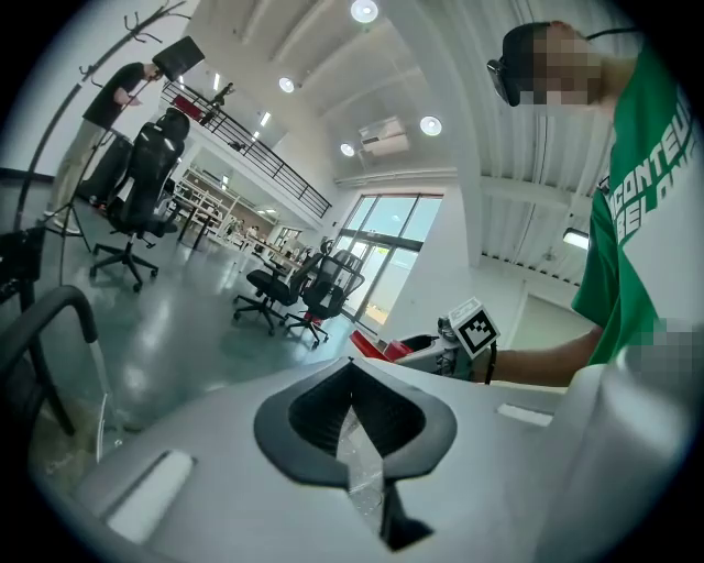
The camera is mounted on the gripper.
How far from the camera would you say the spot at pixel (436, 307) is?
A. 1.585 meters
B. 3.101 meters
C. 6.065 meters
B. 3.101 meters
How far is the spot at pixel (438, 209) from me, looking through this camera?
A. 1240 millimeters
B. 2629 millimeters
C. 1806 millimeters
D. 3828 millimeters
D. 3828 millimeters
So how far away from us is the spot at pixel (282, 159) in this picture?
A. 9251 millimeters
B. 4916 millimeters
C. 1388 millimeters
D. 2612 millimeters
B. 4916 millimeters
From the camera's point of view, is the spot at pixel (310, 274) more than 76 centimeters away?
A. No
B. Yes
B. Yes
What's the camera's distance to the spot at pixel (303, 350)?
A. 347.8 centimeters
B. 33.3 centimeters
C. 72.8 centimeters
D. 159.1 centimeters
D. 159.1 centimeters
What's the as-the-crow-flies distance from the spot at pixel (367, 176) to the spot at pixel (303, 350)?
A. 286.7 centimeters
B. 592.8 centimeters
B. 592.8 centimeters
